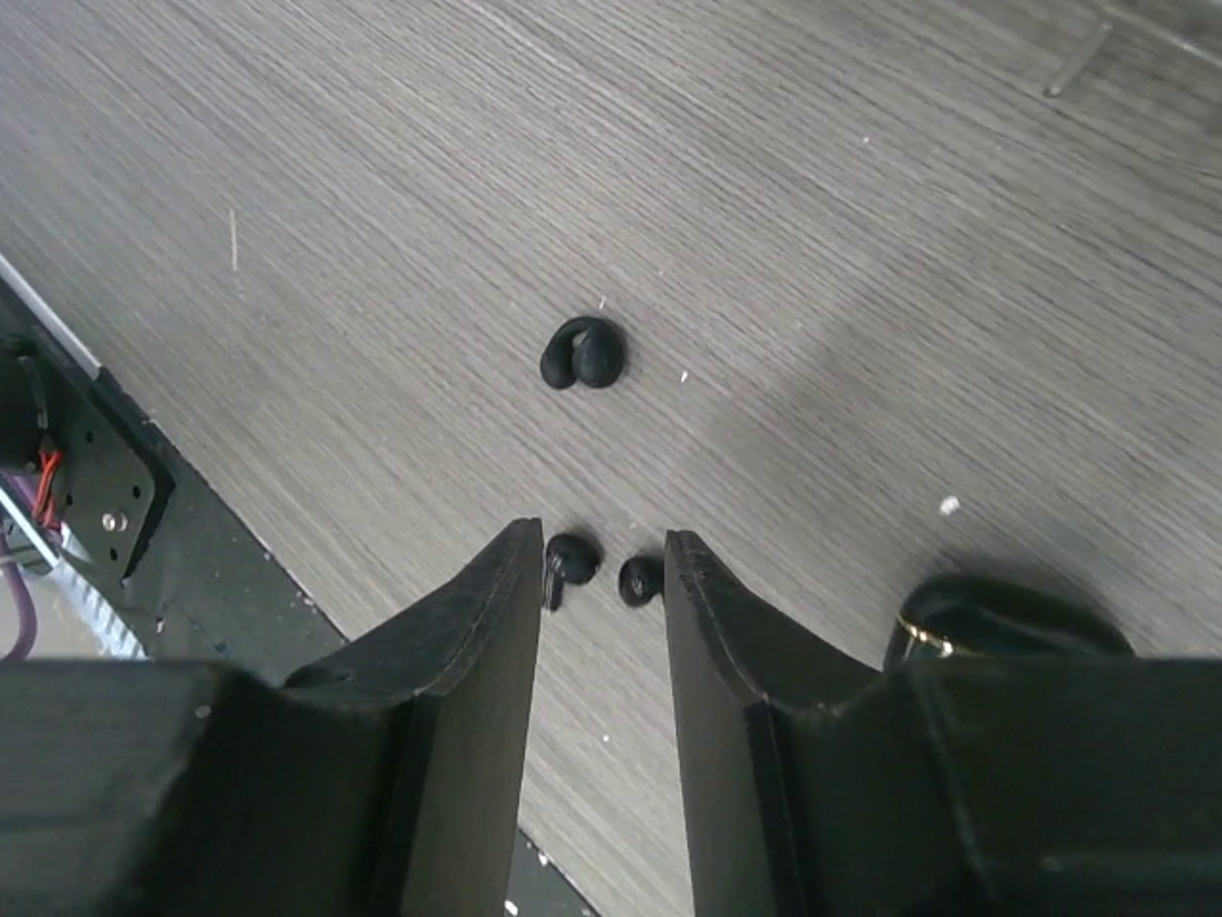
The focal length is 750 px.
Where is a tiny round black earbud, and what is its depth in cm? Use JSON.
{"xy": [642, 572], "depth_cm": 22.5}
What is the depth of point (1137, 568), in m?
0.176
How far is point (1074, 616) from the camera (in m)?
0.172
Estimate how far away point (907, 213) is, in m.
0.187
